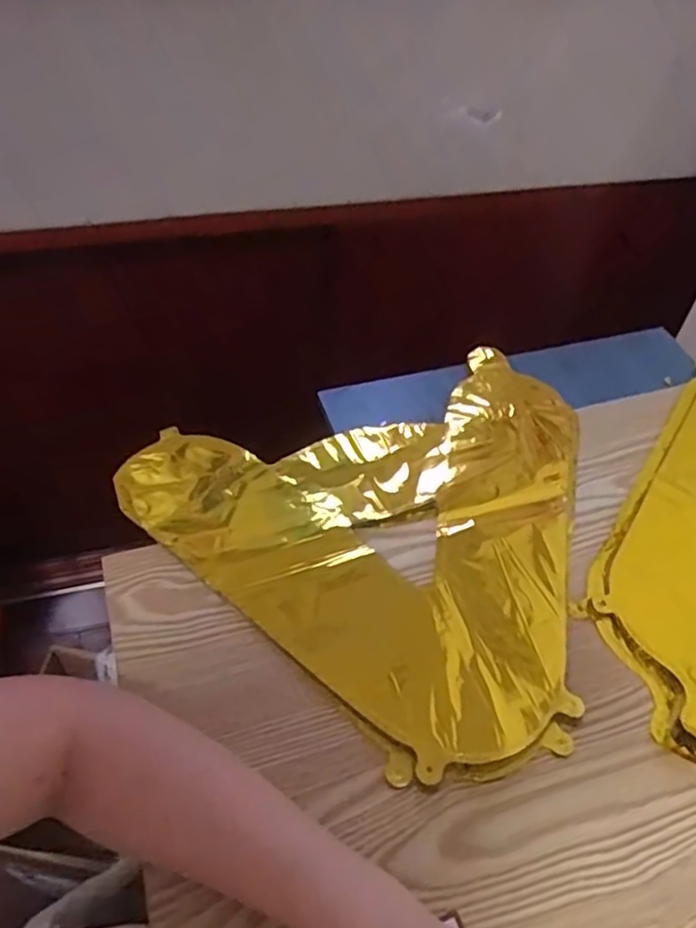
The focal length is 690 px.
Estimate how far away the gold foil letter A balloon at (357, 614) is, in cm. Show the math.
Endpoints: (117, 503), (573, 503)
Physical size ≈ 36.6 cm
Apparent size = 573 - 117 = 456 px
Depth = focal length × physical size / apparent size = 690 × 36.6 / 456 = 55.4 cm
